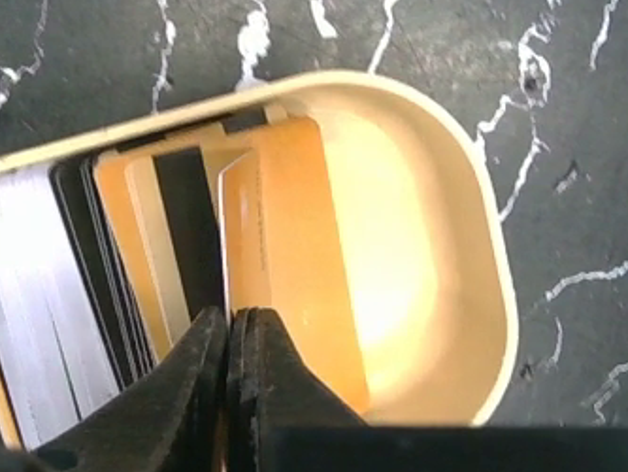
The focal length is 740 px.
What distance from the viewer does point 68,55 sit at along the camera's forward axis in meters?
0.202

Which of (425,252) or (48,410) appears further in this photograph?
(425,252)

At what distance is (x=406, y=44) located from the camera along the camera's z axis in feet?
0.684

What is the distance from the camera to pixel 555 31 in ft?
0.693

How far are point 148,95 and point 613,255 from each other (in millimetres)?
145

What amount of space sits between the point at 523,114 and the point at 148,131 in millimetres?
107

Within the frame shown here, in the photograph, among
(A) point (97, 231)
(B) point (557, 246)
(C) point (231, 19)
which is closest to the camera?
(A) point (97, 231)

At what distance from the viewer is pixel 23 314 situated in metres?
0.179

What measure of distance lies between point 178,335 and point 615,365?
0.139 meters

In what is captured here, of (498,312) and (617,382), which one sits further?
(617,382)

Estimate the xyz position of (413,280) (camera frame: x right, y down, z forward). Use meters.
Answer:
(0.029, 0.013, 0.219)

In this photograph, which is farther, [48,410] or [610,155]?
[610,155]

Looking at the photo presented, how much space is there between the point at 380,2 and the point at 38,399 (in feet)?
0.457

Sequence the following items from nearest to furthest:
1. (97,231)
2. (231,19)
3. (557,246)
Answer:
(97,231) → (231,19) → (557,246)

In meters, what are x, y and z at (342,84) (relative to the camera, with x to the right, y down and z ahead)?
(0.007, -0.036, 0.177)

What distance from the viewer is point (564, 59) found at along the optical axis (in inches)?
8.39

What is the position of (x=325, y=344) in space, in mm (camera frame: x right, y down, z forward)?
(3, 27, 189)

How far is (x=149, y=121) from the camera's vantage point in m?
0.173

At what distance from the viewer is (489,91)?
21.3 cm

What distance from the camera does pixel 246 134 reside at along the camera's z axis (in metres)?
0.175

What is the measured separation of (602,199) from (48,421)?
168 mm

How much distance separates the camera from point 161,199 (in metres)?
0.171

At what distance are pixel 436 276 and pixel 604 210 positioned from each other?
0.054 meters
